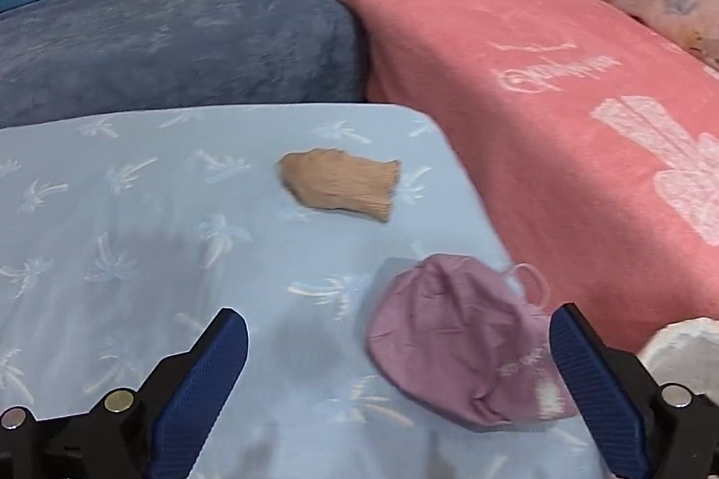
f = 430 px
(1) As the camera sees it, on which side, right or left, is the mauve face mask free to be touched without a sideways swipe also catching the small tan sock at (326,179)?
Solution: right
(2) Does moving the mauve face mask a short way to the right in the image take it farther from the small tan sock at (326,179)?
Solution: yes
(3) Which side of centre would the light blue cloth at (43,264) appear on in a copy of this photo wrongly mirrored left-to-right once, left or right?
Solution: right
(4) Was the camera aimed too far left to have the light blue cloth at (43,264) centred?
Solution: no
